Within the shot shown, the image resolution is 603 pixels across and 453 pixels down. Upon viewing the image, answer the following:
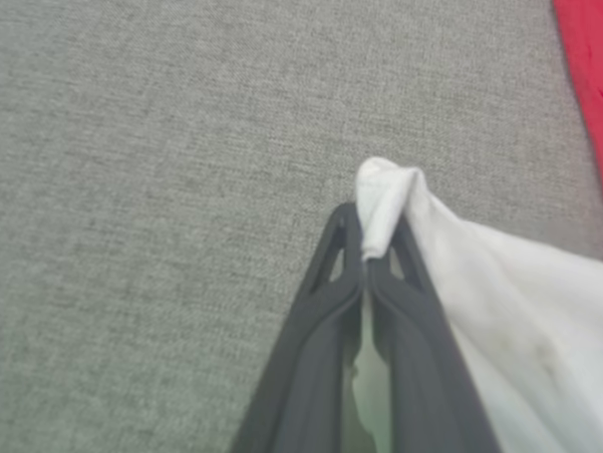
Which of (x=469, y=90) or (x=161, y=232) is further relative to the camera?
(x=469, y=90)

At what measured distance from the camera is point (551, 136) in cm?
14.9

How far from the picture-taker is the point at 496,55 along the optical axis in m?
0.169

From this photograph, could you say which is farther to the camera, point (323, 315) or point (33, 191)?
point (33, 191)

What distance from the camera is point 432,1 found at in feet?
0.608

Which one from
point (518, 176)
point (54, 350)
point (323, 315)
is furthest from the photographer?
point (518, 176)

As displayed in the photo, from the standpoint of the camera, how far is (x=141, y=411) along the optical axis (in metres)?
0.113

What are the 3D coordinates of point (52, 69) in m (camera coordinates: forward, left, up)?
(0.158, 0.076, 0.049)

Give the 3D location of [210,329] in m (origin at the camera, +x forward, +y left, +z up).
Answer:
(0.120, 0.021, -0.023)

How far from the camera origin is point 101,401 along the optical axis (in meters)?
0.113

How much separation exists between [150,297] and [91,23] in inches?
4.04

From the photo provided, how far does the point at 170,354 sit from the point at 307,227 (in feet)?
0.143

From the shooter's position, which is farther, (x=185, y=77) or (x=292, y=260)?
(x=185, y=77)

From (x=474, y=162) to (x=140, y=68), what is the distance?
4.28 inches

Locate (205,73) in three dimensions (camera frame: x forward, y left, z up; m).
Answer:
(0.159, 0.030, 0.049)

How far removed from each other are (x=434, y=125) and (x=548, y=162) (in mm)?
38

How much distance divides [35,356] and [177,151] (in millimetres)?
60

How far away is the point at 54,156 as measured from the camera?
142mm

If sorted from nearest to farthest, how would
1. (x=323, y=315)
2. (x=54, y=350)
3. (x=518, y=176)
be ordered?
(x=323, y=315) < (x=54, y=350) < (x=518, y=176)

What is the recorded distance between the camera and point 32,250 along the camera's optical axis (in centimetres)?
12.9

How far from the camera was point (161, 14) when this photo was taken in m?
0.173

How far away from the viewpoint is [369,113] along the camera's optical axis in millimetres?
151
